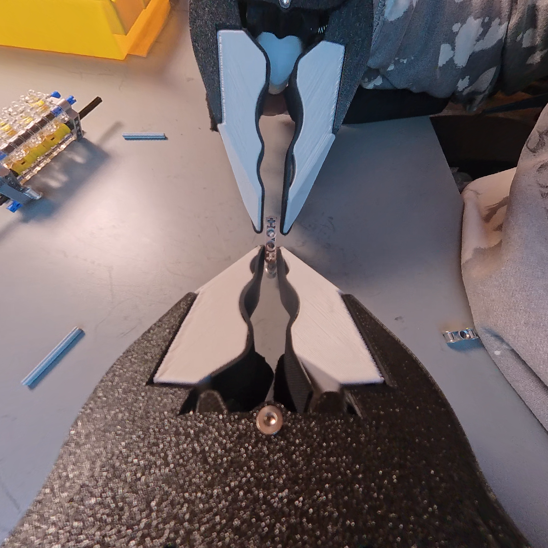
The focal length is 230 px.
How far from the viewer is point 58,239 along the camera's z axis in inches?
7.09

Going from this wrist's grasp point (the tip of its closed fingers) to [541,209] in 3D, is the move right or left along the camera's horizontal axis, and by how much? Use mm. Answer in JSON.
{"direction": "right", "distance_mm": 188}

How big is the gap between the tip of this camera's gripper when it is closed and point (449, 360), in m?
0.146

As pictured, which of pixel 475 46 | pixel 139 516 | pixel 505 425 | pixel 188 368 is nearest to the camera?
pixel 139 516

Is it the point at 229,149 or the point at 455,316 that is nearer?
the point at 229,149

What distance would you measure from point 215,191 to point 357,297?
6.06 inches

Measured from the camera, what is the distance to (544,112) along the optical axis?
0.629 feet

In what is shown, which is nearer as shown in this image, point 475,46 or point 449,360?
point 449,360

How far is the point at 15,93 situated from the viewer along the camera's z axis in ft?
0.790

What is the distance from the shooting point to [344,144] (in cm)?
24.4

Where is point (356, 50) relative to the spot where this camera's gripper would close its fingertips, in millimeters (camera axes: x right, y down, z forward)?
(44, -104, -30)

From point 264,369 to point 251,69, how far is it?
17.5 centimetres

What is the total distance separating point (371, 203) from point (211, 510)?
229 millimetres

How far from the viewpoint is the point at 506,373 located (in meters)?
0.156

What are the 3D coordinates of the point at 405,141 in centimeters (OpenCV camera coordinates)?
(14.4, -14.4, 25.2)

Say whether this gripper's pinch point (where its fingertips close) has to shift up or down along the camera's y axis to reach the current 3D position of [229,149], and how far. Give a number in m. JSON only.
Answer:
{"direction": "up", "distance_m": 0.059}

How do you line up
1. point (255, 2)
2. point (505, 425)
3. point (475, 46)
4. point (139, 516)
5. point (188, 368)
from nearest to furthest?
1. point (139, 516)
2. point (188, 368)
3. point (255, 2)
4. point (505, 425)
5. point (475, 46)

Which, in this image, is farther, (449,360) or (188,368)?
(449,360)

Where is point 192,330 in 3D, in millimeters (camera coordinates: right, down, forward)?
(-28, 20, 79)

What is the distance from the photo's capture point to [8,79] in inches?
9.78

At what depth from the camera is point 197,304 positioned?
9.1 cm

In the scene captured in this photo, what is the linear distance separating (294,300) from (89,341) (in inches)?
5.74

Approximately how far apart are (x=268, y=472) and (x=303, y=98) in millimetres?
159

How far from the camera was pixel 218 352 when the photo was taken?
0.072 metres

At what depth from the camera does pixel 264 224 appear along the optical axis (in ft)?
0.650

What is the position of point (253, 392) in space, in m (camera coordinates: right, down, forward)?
(-0.013, 0.076, 0.147)

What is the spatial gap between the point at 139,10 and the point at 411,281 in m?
0.409
